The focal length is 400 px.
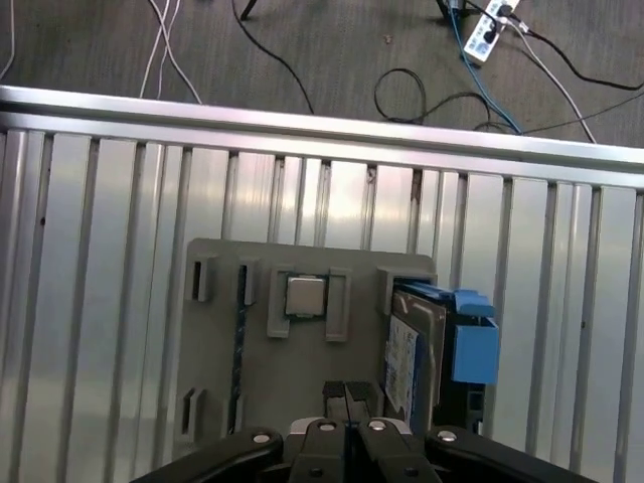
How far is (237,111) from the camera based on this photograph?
34.3 cm

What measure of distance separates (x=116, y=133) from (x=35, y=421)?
0.255m

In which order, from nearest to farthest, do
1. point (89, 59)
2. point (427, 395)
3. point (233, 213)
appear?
point (427, 395)
point (233, 213)
point (89, 59)

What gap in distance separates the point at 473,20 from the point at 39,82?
1.316 metres

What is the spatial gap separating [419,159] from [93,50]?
1.257 metres

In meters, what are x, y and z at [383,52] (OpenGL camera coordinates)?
(0.195, 0.586, -1.203)

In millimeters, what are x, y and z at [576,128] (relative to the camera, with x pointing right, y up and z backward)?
(787, 361, -1212)

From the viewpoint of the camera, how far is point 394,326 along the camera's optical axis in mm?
287

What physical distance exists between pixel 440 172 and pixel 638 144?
126.2cm

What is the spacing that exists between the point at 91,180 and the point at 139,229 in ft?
0.205

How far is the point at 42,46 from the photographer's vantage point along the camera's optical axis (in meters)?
1.192

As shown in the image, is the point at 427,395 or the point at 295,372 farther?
the point at 295,372

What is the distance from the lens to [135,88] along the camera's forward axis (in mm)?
1193

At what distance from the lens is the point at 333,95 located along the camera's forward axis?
1201 mm

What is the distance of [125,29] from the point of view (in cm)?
119.6

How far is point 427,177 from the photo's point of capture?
34.6cm

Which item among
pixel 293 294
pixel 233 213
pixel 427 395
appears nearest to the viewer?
pixel 427 395

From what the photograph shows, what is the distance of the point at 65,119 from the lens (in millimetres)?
341

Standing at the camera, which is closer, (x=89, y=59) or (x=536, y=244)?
(x=536, y=244)

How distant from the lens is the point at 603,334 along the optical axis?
34.6 centimetres

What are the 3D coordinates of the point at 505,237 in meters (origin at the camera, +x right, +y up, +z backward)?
(0.163, 0.007, -0.349)

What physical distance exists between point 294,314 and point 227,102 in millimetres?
1031

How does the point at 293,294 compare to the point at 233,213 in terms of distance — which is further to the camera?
the point at 233,213
